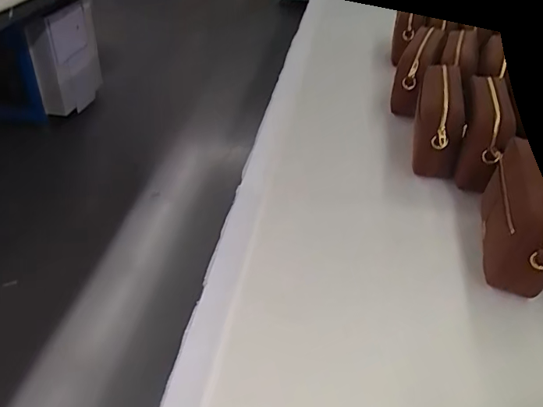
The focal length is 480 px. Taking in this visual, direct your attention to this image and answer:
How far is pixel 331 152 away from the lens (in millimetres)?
762

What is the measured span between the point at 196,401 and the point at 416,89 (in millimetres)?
638

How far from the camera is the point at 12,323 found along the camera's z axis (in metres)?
1.469

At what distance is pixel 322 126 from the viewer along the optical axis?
786mm

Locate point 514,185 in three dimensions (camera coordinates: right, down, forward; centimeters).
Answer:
(28.5, -2.1, 56.2)

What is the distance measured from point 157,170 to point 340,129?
5.193 feet

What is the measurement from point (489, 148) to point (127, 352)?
200.8 cm

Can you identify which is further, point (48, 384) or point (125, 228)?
point (125, 228)

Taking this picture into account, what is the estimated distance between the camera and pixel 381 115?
2.908 ft

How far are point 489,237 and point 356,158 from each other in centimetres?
24.6

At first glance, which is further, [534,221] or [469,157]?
[469,157]

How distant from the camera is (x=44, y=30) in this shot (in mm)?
1699

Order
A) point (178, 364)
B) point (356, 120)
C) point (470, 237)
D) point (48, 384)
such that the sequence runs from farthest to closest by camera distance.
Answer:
point (48, 384) > point (356, 120) > point (470, 237) > point (178, 364)

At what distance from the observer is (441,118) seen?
26.98 inches

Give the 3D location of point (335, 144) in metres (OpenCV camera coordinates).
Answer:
(0.103, -0.095, 0.769)

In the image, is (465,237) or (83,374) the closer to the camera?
(465,237)

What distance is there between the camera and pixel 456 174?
71.4cm

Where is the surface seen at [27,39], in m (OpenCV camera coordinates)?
(-0.863, -0.581, 1.694)

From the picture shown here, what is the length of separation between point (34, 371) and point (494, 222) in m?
2.067

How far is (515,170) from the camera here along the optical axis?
22.73 inches

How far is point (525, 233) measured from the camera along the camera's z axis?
1.703ft

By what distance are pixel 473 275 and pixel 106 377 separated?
193.9cm

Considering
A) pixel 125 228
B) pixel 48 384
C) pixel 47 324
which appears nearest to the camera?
pixel 47 324
